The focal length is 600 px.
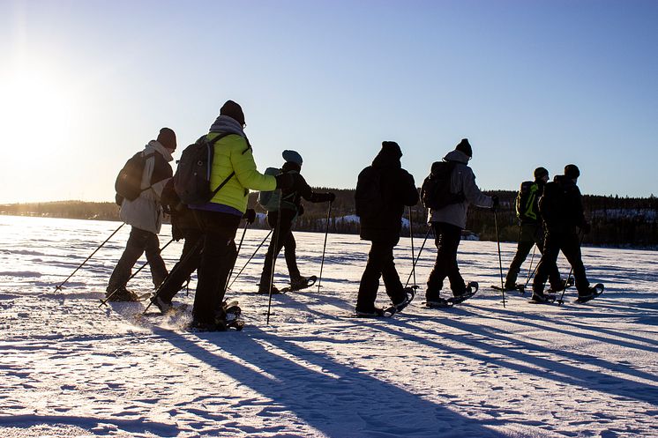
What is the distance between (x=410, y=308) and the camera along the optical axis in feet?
21.7

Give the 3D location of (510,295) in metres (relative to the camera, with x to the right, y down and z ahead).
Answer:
(2.52, 1.07, 8.38)

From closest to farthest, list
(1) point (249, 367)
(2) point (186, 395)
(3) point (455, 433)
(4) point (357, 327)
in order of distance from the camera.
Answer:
(3) point (455, 433)
(2) point (186, 395)
(1) point (249, 367)
(4) point (357, 327)

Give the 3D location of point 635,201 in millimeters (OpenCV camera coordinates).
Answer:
(31636, -1821, 62062)

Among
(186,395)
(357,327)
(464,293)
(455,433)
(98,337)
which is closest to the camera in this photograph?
(455,433)

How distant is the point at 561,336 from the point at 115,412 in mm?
3583

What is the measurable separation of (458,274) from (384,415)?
4413 mm

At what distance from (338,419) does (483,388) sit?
93 cm

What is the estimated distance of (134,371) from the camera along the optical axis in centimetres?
322

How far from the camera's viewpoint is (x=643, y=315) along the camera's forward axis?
6.35m

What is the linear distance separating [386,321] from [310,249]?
13450 mm

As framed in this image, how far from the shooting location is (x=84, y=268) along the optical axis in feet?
31.4

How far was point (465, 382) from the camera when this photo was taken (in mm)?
3217

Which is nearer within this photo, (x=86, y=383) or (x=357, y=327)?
(x=86, y=383)

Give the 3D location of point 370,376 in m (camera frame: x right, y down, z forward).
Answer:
(0.22, 0.86, 3.29)

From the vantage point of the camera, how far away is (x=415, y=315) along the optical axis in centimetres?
604

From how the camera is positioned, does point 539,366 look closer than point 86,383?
No

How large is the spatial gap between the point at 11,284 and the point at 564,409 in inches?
251

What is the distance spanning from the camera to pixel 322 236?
113 feet

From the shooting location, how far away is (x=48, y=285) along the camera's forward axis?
280 inches

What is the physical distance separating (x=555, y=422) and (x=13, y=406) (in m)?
2.29

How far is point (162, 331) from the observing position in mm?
4531

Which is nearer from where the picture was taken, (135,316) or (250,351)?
(250,351)
